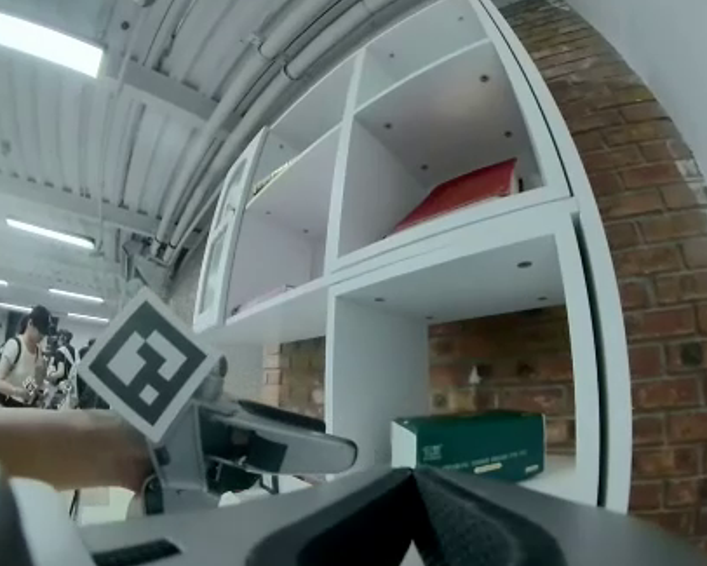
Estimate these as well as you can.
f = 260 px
How far is the spot at (441,349) from me, looking through this camera in centimeters? Return JSON.
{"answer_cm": 53.1}

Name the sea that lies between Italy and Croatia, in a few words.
The Adriatic Sea

how far the pack at (474,444) from the spot at (437,215)
Give it in centimeters. Return JSON.
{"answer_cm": 25.9}

The pack at (474,444) or the spot at (437,215), which one's closer? Return JSON.
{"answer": "pack at (474,444)"}

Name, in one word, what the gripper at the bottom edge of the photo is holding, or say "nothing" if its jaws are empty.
Nothing

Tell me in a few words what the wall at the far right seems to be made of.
Reddish-brown bricks

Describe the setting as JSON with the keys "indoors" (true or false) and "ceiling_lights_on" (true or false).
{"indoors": true, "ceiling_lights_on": true}

